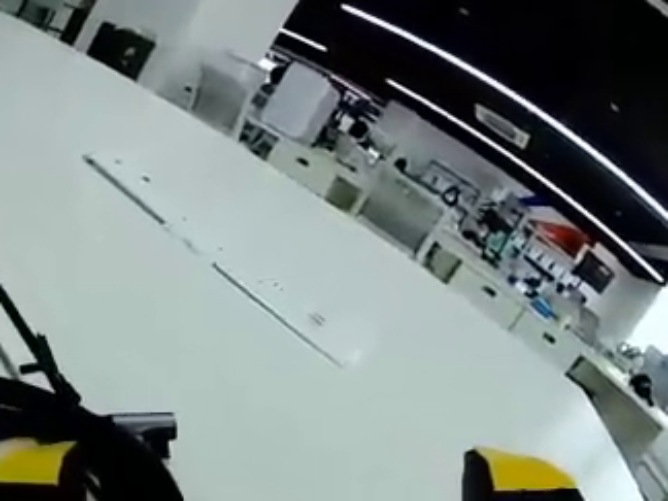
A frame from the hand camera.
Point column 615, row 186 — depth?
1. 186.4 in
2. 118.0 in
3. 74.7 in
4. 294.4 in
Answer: 1. 186.4 in
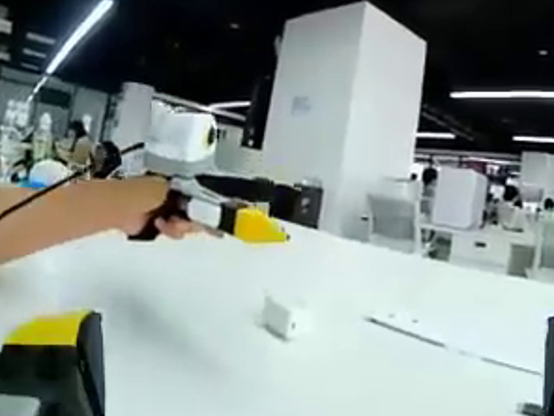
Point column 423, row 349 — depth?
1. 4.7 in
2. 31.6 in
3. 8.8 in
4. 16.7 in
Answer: 4. 16.7 in
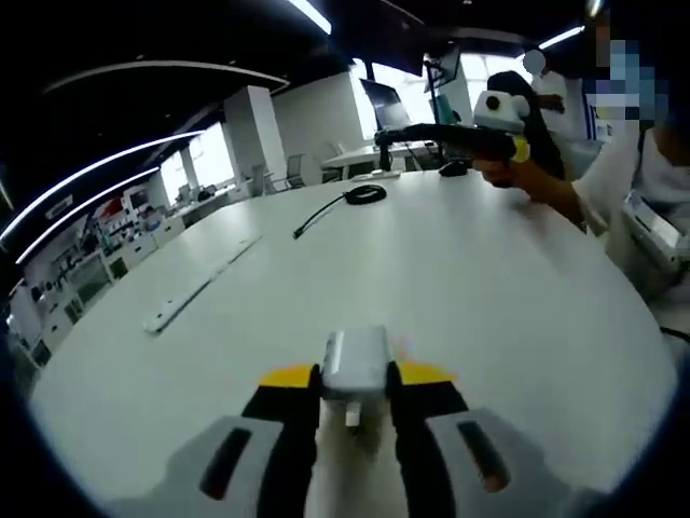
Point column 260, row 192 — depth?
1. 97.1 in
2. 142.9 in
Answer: 1. 97.1 in
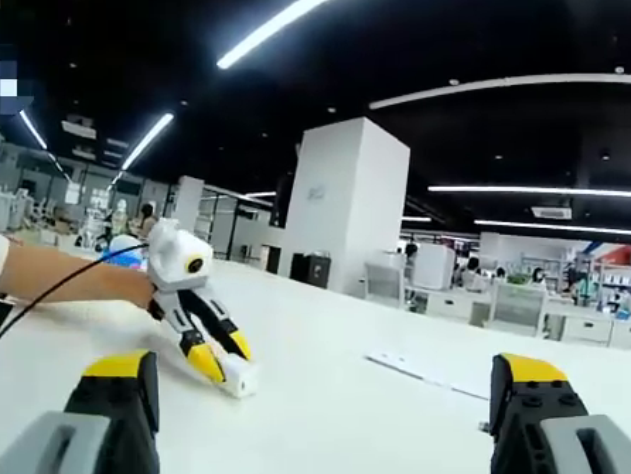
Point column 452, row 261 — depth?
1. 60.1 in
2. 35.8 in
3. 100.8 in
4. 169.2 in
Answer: 3. 100.8 in
